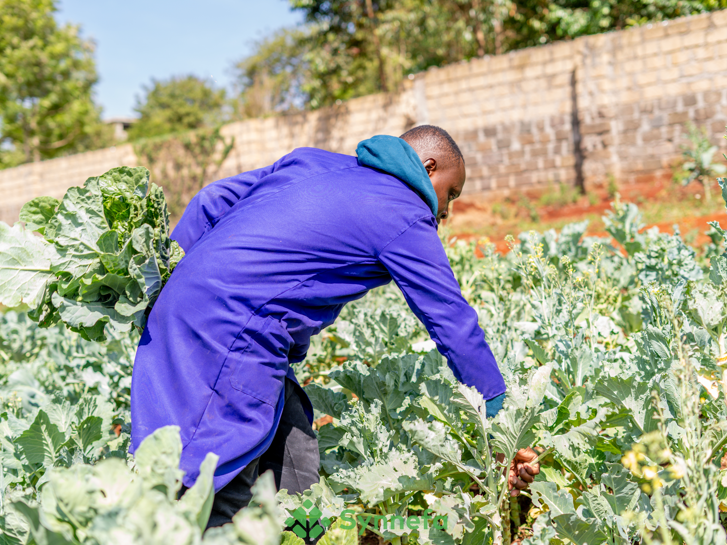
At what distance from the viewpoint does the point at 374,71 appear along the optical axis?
21.0m

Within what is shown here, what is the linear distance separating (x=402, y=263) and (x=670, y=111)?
8.71m

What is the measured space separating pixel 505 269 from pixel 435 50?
14.8 metres

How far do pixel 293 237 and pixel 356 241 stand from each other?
19cm

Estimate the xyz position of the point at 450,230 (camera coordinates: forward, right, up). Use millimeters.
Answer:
(5023, 741, 362)

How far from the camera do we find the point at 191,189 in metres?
15.0

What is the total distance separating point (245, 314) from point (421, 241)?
1.82ft

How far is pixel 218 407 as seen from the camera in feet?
5.49

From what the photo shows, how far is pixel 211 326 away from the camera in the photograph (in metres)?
1.70

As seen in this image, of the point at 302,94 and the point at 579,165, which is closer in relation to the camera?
the point at 579,165

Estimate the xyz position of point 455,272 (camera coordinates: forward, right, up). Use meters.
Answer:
(4.31, 0.68, 0.00)

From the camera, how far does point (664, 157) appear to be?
29.5 feet

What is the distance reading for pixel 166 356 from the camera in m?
1.76

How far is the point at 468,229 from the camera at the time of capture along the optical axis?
9459 millimetres

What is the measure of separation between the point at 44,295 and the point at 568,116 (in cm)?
930

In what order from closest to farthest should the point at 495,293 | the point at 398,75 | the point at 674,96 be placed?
the point at 495,293 → the point at 674,96 → the point at 398,75

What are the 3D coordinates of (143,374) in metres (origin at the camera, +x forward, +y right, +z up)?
(1.78, -0.67, -0.31)

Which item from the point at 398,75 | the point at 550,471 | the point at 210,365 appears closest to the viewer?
the point at 210,365

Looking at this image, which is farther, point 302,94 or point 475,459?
point 302,94

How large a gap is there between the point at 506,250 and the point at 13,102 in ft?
72.4

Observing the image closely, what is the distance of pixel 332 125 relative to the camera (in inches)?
473

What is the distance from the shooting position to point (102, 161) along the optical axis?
51.7ft

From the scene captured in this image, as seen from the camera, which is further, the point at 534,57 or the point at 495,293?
the point at 534,57
